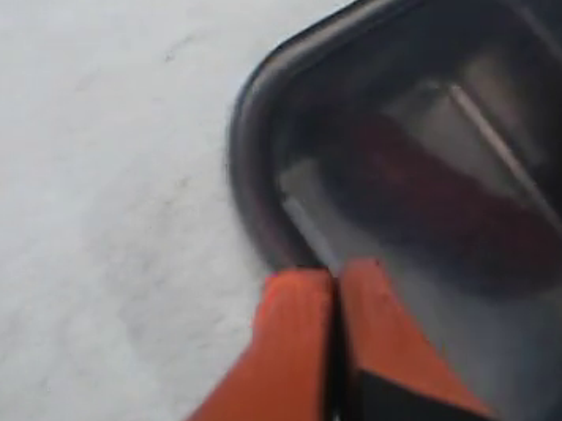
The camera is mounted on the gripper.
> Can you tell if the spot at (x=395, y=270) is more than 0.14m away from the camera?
yes
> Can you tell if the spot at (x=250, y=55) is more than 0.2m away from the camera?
yes
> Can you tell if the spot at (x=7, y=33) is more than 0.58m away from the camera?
no
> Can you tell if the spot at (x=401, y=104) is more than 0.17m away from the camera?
yes
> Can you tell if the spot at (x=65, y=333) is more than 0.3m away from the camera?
no
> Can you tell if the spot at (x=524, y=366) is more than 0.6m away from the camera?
no
